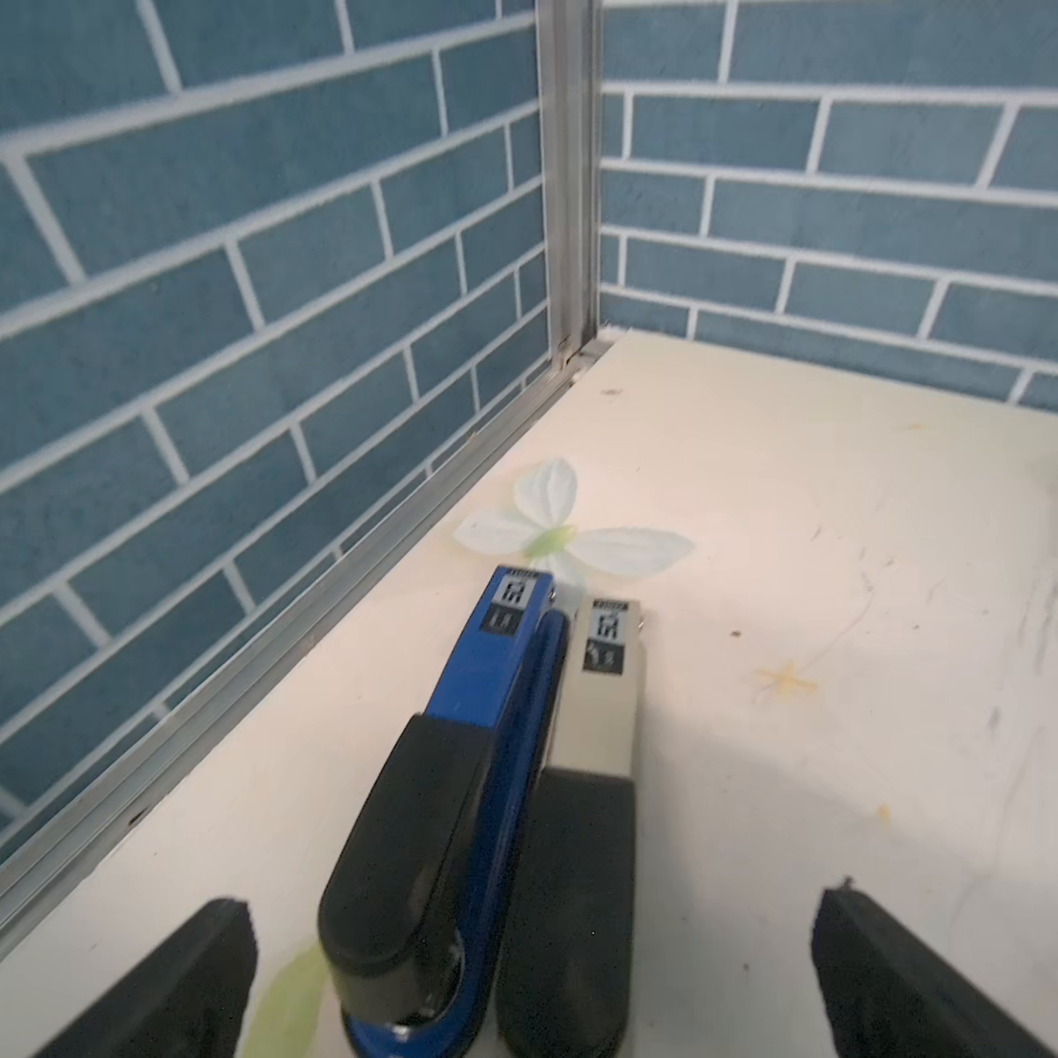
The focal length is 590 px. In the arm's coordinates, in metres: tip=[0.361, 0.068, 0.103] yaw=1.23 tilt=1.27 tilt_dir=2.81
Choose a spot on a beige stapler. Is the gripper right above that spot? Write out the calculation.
Beige stapler: at (607, 698)
Going straight down, the gripper lands at: (542, 978)
Offset right in the picture ≈ 0.021 m
Offset up in the picture ≈ 0.073 m
Picture right, in the arm's axes = (cos(yaw), sin(yaw)) = (cos(1.23), sin(1.23)) = (0.334, 0.942)
Picture up, in the arm's axes = (-sin(yaw), cos(yaw)) = (-0.942, 0.334)
Move = offset right × picture right + offset up × picture up = 0.021 × (0.334, 0.942) + 0.073 × (-0.942, 0.334) = (-0.062, 0.044) m
Goal = tip + move = (0.361, 0.068) + (-0.062, 0.044) = (0.299, 0.112) m
Length of the move = √((-0.062)² + 0.044²) = 0.076 m
Lined up (within 0.02 m)? 0.076 ≥ 0.02, so no
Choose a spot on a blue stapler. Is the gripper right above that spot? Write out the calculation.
Blue stapler: at (492, 667)
Going straight down, the gripper lands at: (542, 978)
Offset right in the picture ≈ -0.017 m
Offset up in the picture ≈ 0.086 m
Picture right, in the arm's axes = (cos(yaw), sin(yaw)) = (cos(1.23), sin(1.23)) = (0.334, 0.942)
Picture up, in the arm's axes = (-sin(yaw), cos(yaw)) = (-0.942, 0.334)
Move = offset right × picture right + offset up × picture up = -0.017 × (0.334, 0.942) + 0.086 × (-0.942, 0.334) = (-0.087, 0.013) m
Goal = tip + move = (0.361, 0.068) + (-0.087, 0.013) = (0.274, 0.081) m
Length of the move = √((-0.087)² + 0.013²) = 0.088 m
Lined up (within 0.02 m)? 0.088 ≥ 0.02, so no
